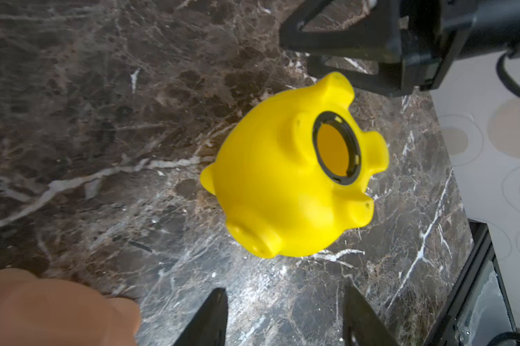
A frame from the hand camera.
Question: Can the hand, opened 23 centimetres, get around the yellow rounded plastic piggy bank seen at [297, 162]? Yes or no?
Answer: yes

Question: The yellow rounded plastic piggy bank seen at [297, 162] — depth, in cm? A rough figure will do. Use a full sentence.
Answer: Measured from the camera, the yellow rounded plastic piggy bank seen at [297, 162] is 12 centimetres away.

